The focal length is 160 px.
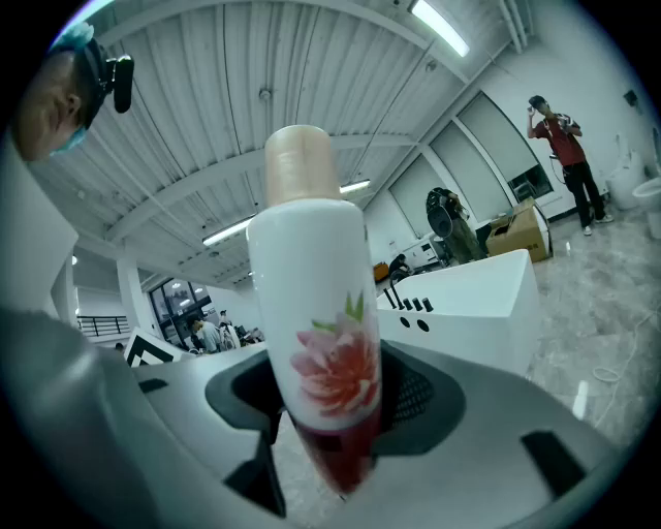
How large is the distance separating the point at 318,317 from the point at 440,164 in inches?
168.25

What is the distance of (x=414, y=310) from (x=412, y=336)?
30.8 cm

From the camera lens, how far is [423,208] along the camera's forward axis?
3.71m

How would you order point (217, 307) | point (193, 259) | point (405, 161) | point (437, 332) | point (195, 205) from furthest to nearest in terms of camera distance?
point (217, 307) → point (405, 161) → point (193, 259) → point (195, 205) → point (437, 332)

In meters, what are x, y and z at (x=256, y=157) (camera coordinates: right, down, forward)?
(-0.981, -1.380, 1.669)

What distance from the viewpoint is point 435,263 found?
3.50 metres

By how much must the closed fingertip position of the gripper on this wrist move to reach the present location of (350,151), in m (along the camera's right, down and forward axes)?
(0.351, -2.231, 2.509)

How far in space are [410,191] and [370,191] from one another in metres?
1.25

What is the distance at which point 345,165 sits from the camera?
299.6cm

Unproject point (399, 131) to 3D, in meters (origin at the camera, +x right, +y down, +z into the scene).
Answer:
(1.380, -2.760, 2.524)

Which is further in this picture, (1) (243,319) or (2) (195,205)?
(1) (243,319)

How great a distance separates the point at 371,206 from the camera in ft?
17.27

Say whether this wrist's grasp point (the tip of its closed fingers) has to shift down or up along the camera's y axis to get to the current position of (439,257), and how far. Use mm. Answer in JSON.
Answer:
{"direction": "up", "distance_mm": 212}

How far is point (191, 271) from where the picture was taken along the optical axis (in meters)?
3.25

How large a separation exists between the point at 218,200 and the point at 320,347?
2.88 meters

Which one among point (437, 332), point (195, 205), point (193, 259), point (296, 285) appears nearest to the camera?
point (296, 285)

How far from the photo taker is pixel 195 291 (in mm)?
6183

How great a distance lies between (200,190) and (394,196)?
4.75 m

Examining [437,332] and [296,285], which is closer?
[296,285]

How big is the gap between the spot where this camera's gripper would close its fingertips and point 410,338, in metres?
1.44

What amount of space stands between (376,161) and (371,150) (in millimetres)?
562

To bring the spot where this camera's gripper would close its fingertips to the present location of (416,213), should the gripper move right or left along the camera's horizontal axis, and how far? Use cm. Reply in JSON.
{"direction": "right", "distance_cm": 237.5}

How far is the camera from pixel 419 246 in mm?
3709

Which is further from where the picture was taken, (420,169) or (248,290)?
(248,290)

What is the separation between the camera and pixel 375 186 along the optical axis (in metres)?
4.48

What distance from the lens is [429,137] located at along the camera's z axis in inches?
102.86

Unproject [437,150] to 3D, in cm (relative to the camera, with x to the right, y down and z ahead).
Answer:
(236.2, -257.8, 266.7)
